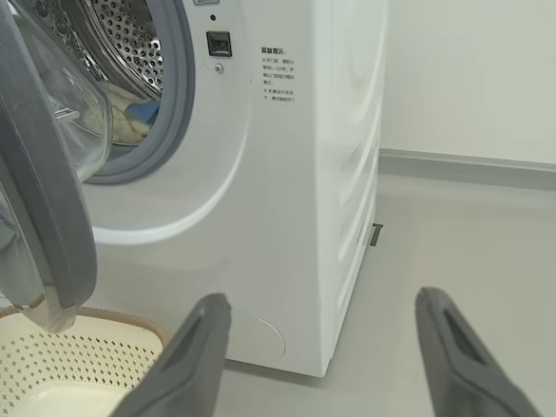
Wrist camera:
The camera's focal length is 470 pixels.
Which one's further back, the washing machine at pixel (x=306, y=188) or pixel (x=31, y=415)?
pixel (x=31, y=415)
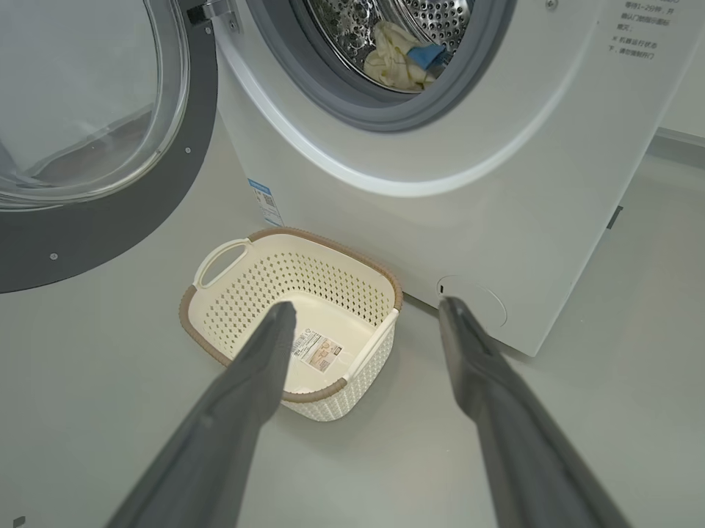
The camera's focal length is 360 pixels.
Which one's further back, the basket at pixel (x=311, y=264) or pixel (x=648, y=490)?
basket at pixel (x=311, y=264)
